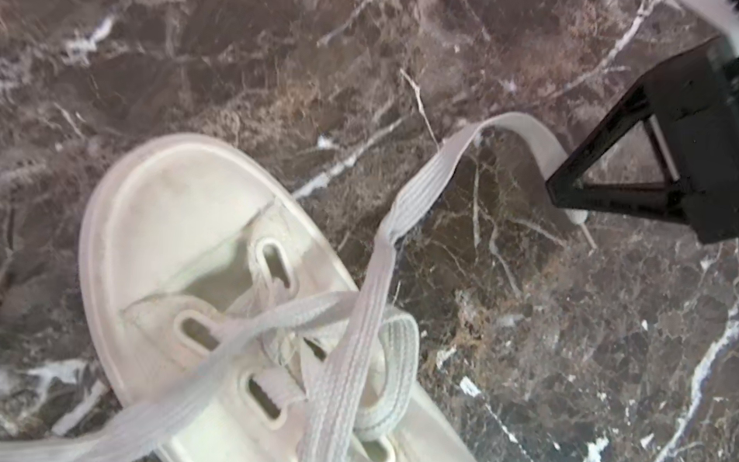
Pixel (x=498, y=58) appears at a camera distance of 32 centimeters.
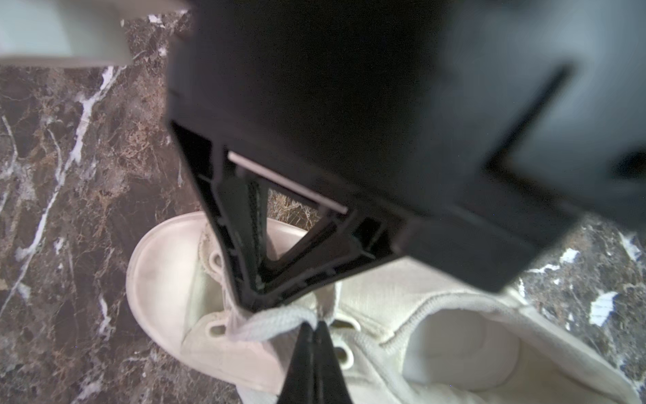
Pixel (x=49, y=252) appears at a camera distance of 18 centimeters.
